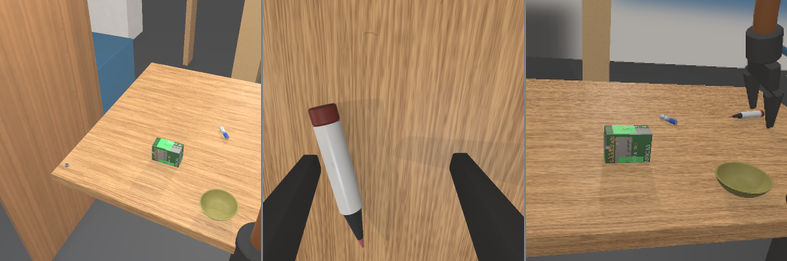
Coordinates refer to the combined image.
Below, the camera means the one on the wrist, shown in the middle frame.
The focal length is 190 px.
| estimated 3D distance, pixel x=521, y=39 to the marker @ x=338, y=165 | 10.8 cm. |
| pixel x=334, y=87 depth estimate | 10.6 cm. |
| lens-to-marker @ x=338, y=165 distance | 10.3 cm. |
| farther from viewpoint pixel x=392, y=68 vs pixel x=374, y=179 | Pixel x=374, y=179. |
